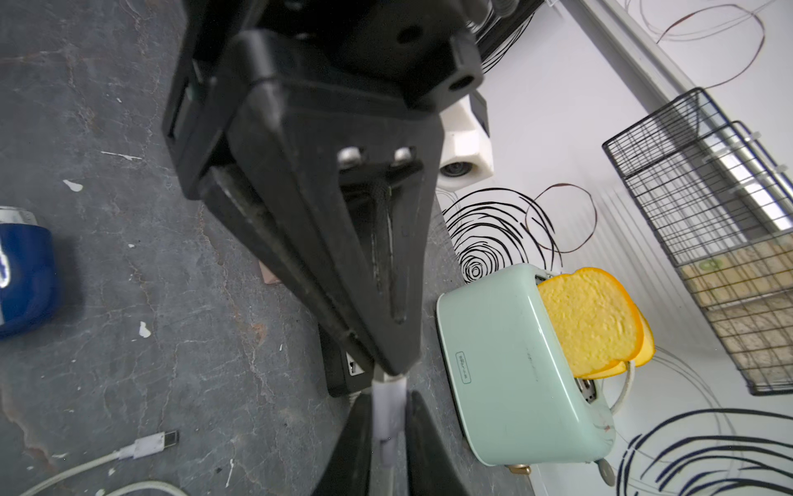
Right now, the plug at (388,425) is 9 millimetres from the gripper tips.
